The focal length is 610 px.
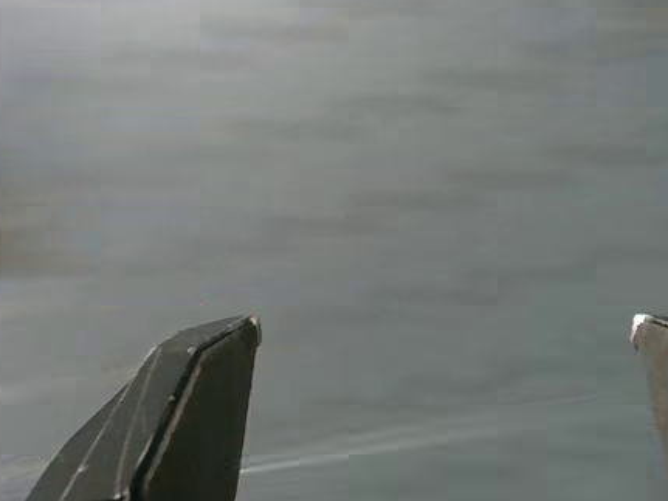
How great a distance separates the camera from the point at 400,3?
18.3 cm

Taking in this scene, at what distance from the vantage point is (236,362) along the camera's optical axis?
3.66 inches

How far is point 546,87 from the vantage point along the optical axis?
173mm

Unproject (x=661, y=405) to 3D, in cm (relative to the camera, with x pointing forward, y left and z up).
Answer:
(9.2, -5.2, -2.5)

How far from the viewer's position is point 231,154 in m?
0.185

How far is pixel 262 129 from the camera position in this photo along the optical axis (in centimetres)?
18.5

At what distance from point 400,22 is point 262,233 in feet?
0.244

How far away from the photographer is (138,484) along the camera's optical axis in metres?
0.064

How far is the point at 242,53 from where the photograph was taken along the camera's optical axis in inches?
7.43

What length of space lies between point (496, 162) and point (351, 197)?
43 mm

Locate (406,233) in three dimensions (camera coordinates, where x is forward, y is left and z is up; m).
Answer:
(0.175, -0.021, 0.005)

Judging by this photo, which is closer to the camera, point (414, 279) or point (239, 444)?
point (239, 444)

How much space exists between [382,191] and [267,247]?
0.037m

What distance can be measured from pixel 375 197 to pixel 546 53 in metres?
0.065

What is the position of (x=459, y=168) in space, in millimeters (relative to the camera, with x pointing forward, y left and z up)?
(175, -36, 24)

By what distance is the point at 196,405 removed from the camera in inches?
3.01

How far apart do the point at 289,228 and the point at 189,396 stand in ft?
0.353

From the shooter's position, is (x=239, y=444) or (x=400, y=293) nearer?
(x=239, y=444)

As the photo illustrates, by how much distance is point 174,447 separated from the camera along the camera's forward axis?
7.0 cm

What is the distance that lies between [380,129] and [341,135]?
0.011m
